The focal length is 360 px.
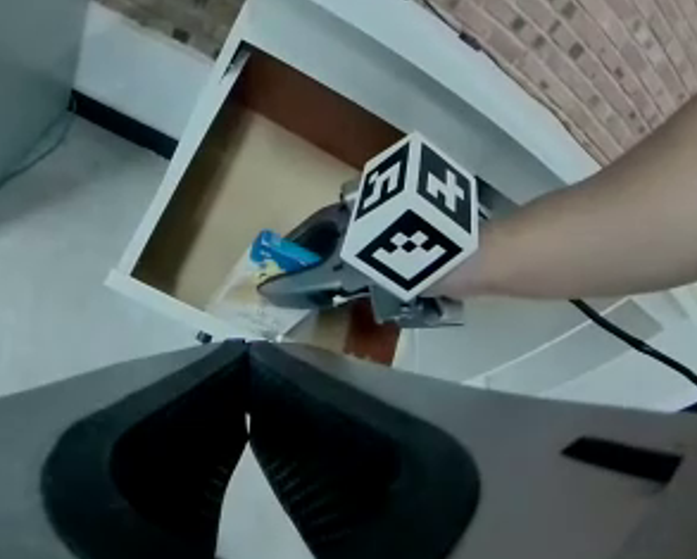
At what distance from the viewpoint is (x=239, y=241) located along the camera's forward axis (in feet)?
1.393

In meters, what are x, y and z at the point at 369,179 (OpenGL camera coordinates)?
(0.018, 0.075, -0.274)

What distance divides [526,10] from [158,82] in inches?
39.08

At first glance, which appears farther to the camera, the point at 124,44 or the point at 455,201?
the point at 124,44

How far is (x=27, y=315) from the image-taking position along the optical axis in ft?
1.856

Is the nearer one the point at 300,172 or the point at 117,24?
the point at 300,172

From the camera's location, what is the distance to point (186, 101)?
83.6 cm

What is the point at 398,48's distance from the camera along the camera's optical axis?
25.4 centimetres

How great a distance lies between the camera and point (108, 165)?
0.806 metres

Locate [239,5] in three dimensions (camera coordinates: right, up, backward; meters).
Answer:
(-0.229, 0.637, -0.653)

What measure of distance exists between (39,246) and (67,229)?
0.082 metres

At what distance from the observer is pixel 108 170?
0.802 m

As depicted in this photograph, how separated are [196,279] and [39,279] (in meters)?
0.515

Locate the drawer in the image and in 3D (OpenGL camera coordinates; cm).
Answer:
(224, 179), at (-15.0, 12.0, -41.3)

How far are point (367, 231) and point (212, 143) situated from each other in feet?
0.911

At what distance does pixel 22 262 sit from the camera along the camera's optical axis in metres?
0.581

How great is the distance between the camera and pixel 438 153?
25.6cm

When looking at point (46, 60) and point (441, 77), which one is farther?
point (46, 60)
